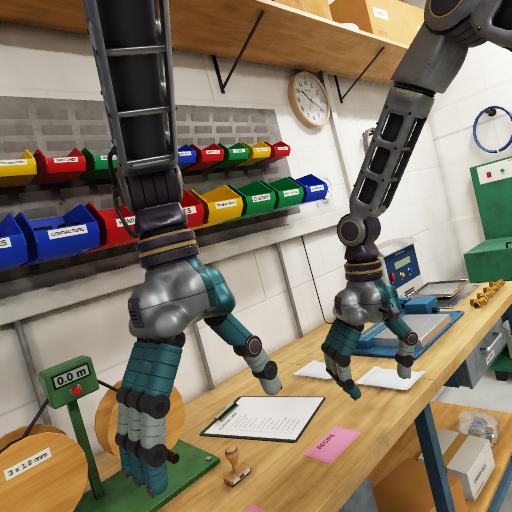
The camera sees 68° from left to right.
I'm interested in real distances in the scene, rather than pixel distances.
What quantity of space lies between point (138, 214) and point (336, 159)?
1859 millimetres

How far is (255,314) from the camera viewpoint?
5.345ft

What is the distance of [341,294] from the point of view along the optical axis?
0.85 meters

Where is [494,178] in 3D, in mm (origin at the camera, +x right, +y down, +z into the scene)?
(1770, -575, 2801)

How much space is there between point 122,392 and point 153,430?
3.48 inches

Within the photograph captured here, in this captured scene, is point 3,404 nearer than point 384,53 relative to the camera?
Yes

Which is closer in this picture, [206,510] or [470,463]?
[206,510]

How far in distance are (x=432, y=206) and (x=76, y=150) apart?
2.67m

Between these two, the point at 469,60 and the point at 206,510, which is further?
the point at 469,60

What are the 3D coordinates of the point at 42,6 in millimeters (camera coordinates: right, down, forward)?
(-629, -735, 1112)

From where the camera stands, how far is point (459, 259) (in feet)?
10.46

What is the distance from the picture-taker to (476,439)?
1.61m

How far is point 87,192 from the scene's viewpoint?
122.1 cm

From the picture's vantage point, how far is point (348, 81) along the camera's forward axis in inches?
93.82

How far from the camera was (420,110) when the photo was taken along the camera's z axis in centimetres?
70.9

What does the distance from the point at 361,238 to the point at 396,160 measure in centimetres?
17.4

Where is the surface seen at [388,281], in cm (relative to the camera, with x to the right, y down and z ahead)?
(63.7, 12.3, 181.3)

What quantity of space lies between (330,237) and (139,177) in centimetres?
165.4

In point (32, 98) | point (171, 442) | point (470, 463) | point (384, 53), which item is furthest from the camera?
point (384, 53)

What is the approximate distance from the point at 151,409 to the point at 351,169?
2.08m

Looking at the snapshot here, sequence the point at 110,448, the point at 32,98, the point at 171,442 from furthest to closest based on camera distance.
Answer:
the point at 32,98 → the point at 171,442 → the point at 110,448

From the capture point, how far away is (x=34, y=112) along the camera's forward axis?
115.2 centimetres

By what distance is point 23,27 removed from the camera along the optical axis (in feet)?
3.82
